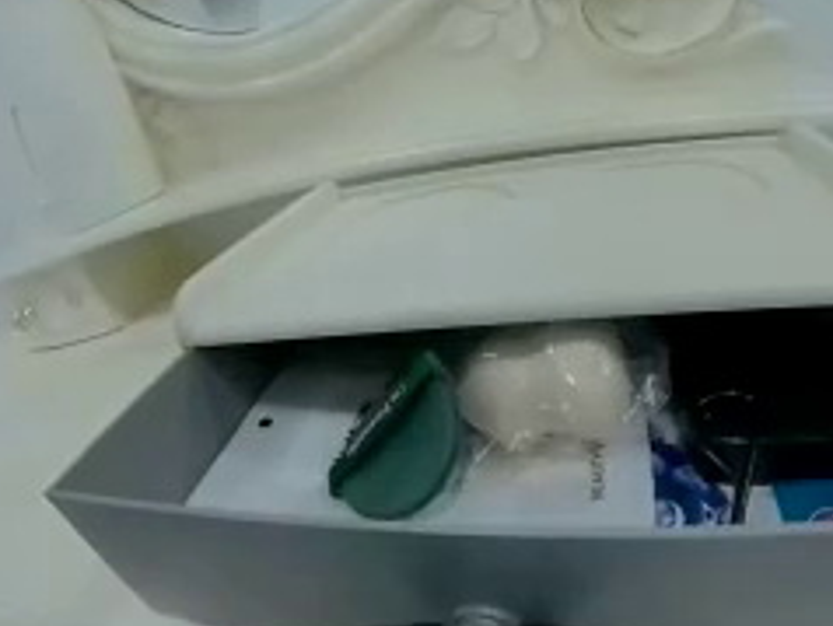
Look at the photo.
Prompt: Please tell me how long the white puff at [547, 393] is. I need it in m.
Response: 0.048 m

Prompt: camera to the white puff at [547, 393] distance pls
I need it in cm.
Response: 14.4 cm

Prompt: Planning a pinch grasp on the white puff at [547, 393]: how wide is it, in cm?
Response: 3.3 cm

